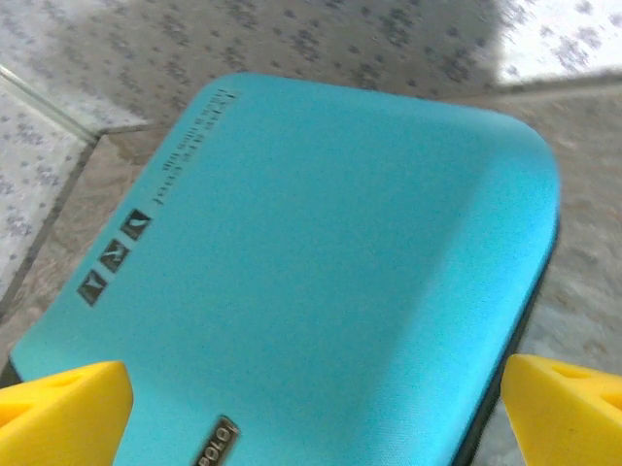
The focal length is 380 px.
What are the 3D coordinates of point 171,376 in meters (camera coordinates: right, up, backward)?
(-0.081, -0.082, -0.216)

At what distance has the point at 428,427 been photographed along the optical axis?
0.159 metres

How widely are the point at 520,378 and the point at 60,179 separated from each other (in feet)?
3.110

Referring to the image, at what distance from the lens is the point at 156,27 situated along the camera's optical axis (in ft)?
1.683

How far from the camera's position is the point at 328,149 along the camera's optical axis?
9.46 inches

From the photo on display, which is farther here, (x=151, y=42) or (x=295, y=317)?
(x=151, y=42)

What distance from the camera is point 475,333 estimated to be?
167mm

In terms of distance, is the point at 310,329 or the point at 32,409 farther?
the point at 310,329

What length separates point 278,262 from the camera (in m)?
0.219

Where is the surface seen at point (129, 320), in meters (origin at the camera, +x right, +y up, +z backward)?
(-0.120, -0.057, -0.248)

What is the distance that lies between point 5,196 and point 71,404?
0.857 metres

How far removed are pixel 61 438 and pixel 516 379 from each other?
0.097 m

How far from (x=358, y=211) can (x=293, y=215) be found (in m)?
0.040

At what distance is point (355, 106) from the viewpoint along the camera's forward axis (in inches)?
9.75

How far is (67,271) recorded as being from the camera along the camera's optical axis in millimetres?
662

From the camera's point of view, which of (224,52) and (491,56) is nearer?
(491,56)

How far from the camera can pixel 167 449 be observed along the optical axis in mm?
199
